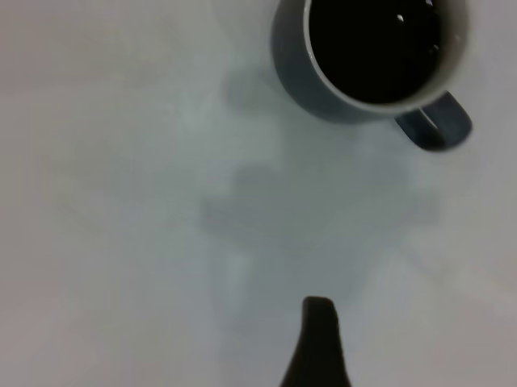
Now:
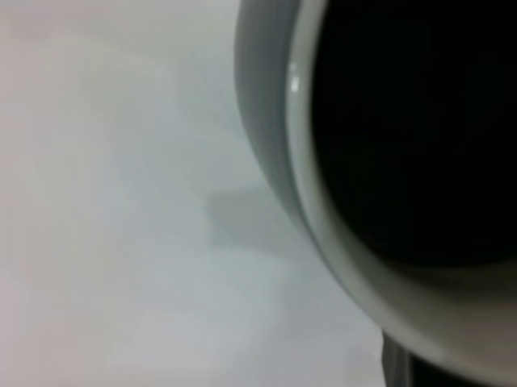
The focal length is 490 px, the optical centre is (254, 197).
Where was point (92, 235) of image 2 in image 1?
[149, 176]
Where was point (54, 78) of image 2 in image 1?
[108, 90]
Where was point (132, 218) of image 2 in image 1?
[168, 157]
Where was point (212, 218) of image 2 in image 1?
[211, 142]
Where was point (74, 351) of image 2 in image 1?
[158, 261]
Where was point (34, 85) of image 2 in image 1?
[98, 98]
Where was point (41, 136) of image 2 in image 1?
[108, 125]
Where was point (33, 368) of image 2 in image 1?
[135, 283]
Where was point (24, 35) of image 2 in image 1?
[88, 73]
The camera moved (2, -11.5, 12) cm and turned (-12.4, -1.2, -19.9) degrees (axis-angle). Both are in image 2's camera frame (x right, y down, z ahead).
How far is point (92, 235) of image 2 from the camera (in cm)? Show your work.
Same point in image 1: (149, 176)
Lens distortion: small
With the camera's turn undone = (149, 176) rotated by (12.4, 1.2, 19.9) degrees = (188, 35)
Parallax in y = 35 − 235 = -200 px
Pixels from centre = 35 − 197 = -162 px
Depth = (focal length × move down − pixels from centre × move ahead) / parallax = (490 × (-11.5) − (-162) × 12) / (-200) = (-5635 − (-1944)) / (-200) = -3691 / (-200) = 18.5 cm
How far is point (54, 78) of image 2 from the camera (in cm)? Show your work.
Same point in image 1: (108, 90)
Lens distortion: small
With the camera's turn undone = (108, 90) rotated by (12.4, 1.2, 19.9) degrees = (175, -72)
Parallax in y = -72 − 78 = -150 px
Pixels from centre = -72 − 197 = -269 px
Depth = (focal length × move down − pixels from centre × move ahead) / parallax = (490 × (-11.5) − (-269) × 12) / (-150) = (-5635 − (-3228)) / (-150) = -2407 / (-150) = 16.0 cm
